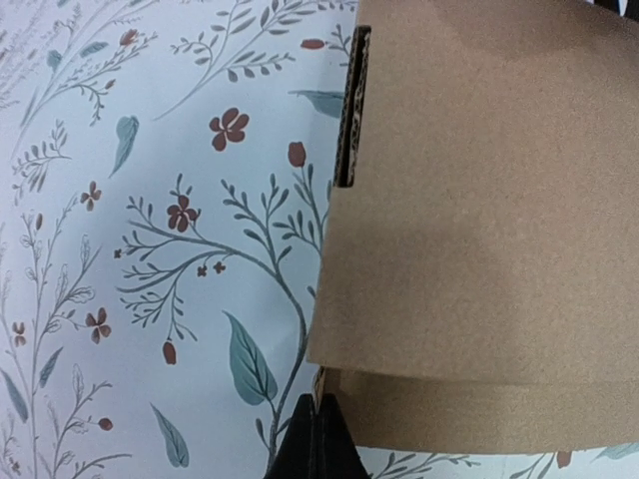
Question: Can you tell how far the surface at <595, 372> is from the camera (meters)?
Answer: 0.060 m

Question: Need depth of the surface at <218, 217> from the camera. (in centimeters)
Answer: 11.4 cm

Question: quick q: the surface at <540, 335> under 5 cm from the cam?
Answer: Nope

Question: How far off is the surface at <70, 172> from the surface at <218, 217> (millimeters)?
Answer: 85 mm

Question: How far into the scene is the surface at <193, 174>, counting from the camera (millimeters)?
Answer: 118 mm

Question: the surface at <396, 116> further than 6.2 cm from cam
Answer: Yep

